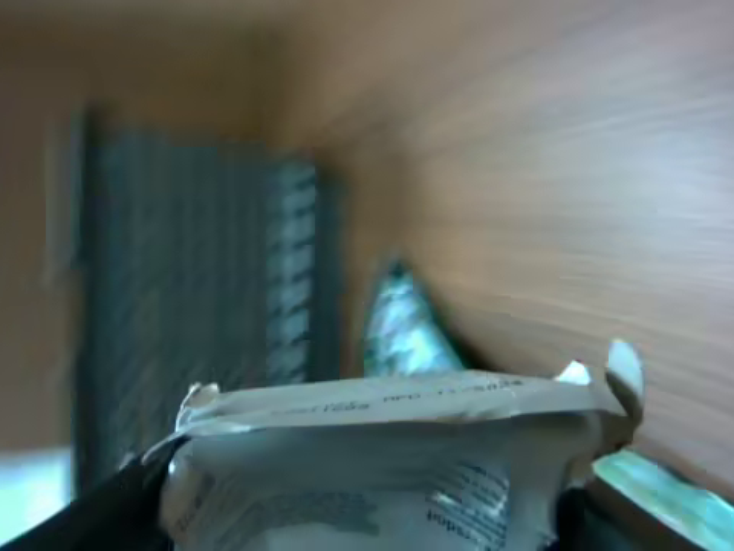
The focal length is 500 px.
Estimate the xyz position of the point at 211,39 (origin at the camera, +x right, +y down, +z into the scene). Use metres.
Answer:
(-0.269, -0.409, 0.849)

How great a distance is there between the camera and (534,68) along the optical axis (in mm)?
284

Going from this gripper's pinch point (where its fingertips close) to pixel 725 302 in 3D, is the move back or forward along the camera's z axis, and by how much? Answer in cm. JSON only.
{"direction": "forward", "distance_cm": 9.9}

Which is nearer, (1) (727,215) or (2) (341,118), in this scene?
(1) (727,215)

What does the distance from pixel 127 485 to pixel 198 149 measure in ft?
1.58

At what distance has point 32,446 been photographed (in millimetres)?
831

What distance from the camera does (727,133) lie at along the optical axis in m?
0.19

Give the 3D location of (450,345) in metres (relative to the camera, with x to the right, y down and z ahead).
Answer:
(0.060, 0.050, 0.361)

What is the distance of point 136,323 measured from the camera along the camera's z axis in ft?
1.54

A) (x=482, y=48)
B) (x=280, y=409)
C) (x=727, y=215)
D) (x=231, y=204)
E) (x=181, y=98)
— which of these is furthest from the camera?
(x=181, y=98)

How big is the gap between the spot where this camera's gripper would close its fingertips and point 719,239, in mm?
179

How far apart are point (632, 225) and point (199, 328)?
0.41 meters

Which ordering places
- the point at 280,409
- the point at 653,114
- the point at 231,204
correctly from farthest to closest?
the point at 231,204 > the point at 653,114 > the point at 280,409

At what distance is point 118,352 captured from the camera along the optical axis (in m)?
0.46

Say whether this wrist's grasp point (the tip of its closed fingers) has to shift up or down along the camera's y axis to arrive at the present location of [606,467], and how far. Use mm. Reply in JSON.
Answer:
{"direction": "down", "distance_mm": 51}

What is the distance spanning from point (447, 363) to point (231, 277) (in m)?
0.28

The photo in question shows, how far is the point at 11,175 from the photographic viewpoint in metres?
0.77

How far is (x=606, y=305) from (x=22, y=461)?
0.96 m

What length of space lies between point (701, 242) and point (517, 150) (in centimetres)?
12.3

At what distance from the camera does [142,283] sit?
0.47m

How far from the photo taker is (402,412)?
74 millimetres

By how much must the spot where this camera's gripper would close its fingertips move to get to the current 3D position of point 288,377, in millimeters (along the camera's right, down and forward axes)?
(-87, 79, 461)

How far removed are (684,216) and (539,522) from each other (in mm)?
183

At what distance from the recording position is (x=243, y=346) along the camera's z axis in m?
0.53

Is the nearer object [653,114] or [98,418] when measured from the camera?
[653,114]

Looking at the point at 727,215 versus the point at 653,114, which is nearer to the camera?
the point at 727,215

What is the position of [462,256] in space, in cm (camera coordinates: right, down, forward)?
(6.7, -1.4, 35.2)
